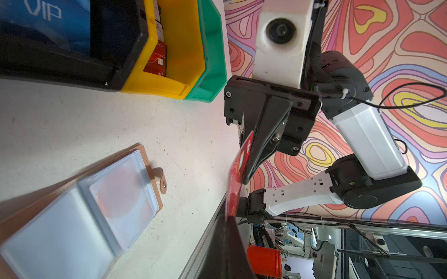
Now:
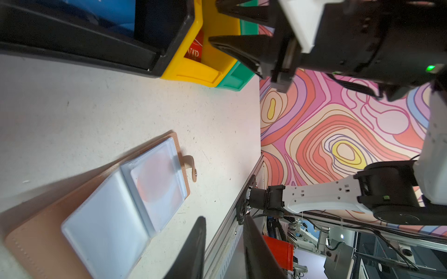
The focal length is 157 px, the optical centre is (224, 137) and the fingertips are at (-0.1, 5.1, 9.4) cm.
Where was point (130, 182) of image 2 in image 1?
[90, 199]
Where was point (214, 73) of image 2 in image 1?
[180, 85]
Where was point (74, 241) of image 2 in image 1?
[16, 265]
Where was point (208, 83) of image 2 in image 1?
[175, 95]
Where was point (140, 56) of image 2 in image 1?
[95, 71]
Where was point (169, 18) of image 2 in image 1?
[124, 36]
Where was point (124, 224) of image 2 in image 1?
[83, 244]
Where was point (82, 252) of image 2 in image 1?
[27, 277]
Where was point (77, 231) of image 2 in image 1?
[20, 253]
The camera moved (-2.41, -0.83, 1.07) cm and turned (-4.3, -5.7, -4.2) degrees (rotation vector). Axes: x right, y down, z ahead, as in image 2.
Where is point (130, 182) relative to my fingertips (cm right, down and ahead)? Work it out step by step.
Same point in image 1: (90, 199)
Lens distortion: small
Without the rotation = (90, 199) rotated by (4.3, 5.7, 4.2) degrees = (114, 173)
Parallax in x = 114 - 130 = -16 px
Pixels from centre = 114 - 224 = -110 px
Depth = (focal length * move right - pixels from centre * move ahead) / parallax = (157 * (-2.41) - (-110) * 1.07) / (-16) = (-378.37 - (-117.7)) / (-16) = -260.67 / (-16) = 16.3 cm
Right of the camera: about -9.8 cm
Down from the camera: about 4.4 cm
Offset = (right, down, depth) - fingertips = (-9.8, 4.4, 16.3) - (-0.1, 5.1, 9.4) = (-9.7, -0.7, 6.9) cm
Between the fingers? no
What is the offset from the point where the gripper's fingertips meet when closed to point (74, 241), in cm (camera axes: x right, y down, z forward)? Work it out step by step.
Same point in image 1: (16, 265)
Lens distortion: small
Without the rotation = (16, 265) rotated by (4.3, 5.7, 4.2) degrees = (56, 222)
Parallax in y = 222 - 241 = -19 px
Pixels from centre = 222 - 137 = 85 px
Depth = (focal length * move down - pixels from centre * move ahead) / parallax = (157 * (-0.83) - 85 * 1.07) / (-19) = (-130.31 - 90.95) / (-19) = -221.26 / (-19) = 11.6 cm
Right of the camera: about -11.1 cm
Down from the camera: about 7.2 cm
Offset = (right, down, depth) - fingertips = (-11.1, 7.2, 11.6) - (-0.1, 5.1, 9.4) = (-11.0, 2.1, 2.2) cm
Between the fingers? no
